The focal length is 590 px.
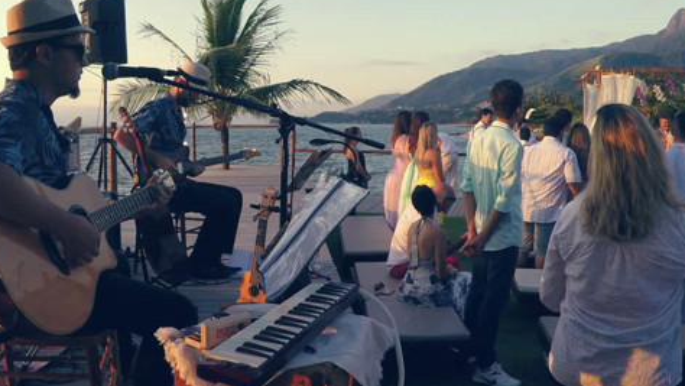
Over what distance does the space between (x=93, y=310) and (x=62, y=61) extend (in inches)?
47.8

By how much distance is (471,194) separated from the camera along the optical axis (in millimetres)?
4694

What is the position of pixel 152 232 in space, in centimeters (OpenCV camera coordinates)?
(-195, 40, 586)

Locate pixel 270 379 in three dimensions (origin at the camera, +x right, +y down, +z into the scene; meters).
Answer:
(-0.25, 0.62, 2.02)

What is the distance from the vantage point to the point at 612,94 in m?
18.1

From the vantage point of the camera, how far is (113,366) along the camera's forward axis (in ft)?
11.0

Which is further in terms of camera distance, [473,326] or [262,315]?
[473,326]

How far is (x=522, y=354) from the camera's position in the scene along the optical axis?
17.1ft

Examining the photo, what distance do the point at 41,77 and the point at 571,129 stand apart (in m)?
6.73

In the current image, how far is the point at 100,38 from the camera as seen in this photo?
5482 millimetres

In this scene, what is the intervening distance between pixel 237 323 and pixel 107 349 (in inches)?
74.5

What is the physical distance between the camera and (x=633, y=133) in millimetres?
2641

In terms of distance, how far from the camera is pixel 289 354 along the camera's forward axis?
2035mm

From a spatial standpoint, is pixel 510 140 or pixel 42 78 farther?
pixel 510 140

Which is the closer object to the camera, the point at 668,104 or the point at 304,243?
the point at 304,243

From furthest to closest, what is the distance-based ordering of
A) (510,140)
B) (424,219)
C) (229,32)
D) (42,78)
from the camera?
(229,32)
(424,219)
(510,140)
(42,78)

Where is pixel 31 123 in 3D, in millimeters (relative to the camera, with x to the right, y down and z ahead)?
(-1423, -312, 2489)

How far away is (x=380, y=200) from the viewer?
44.7ft

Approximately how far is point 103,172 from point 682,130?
581 centimetres

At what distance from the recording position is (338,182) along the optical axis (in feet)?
10.2

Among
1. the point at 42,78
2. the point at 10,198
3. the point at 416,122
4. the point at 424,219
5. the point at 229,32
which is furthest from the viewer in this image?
the point at 229,32

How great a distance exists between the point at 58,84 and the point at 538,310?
194 inches

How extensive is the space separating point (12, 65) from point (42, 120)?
0.33 metres
